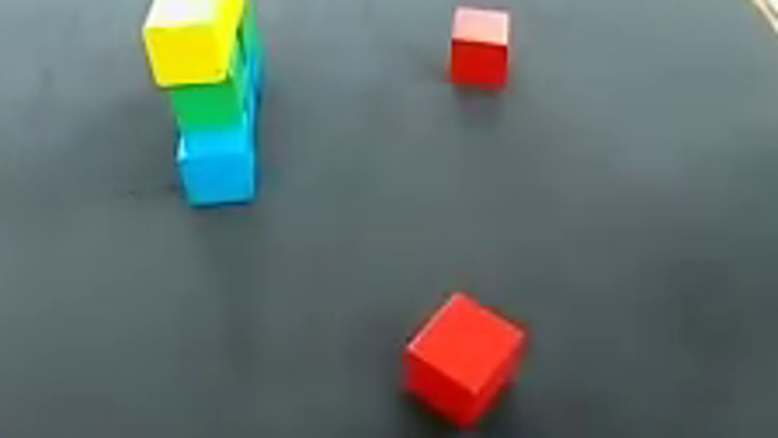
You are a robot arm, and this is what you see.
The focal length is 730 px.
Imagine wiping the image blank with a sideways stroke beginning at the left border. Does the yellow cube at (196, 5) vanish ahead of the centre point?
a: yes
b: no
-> a
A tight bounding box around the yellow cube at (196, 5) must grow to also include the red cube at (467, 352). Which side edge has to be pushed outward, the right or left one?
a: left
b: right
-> b
